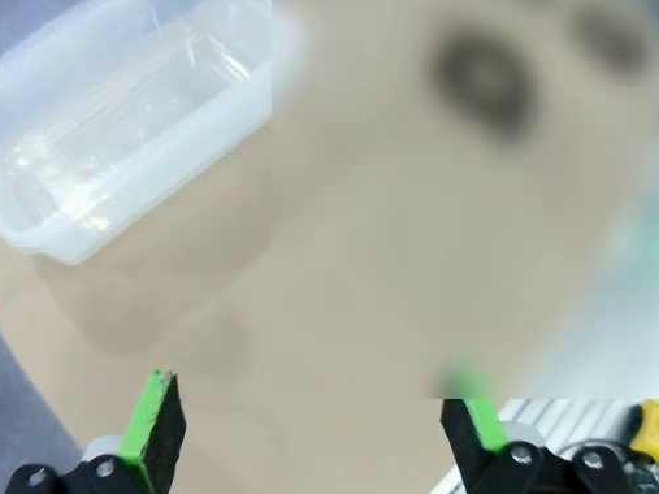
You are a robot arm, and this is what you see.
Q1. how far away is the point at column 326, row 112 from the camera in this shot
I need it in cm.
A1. About 51.9 centimetres from the camera.

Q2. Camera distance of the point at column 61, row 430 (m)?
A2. The point at column 61, row 430 sits about 1.142 metres away.

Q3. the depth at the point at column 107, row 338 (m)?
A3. 0.400 metres.

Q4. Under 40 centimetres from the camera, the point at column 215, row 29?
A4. Nope

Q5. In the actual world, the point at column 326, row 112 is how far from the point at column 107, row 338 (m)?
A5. The distance is about 0.335 metres.

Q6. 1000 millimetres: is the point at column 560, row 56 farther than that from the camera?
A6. Nope

